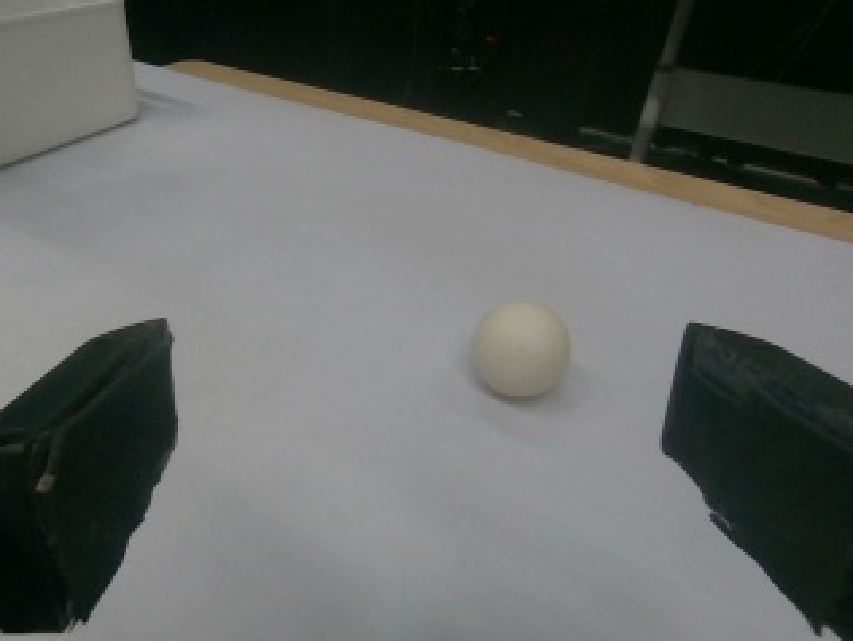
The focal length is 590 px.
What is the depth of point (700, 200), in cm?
44.0
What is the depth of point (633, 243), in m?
0.350
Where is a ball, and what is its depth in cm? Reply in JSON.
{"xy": [520, 348], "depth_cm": 22.7}
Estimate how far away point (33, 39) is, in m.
0.397
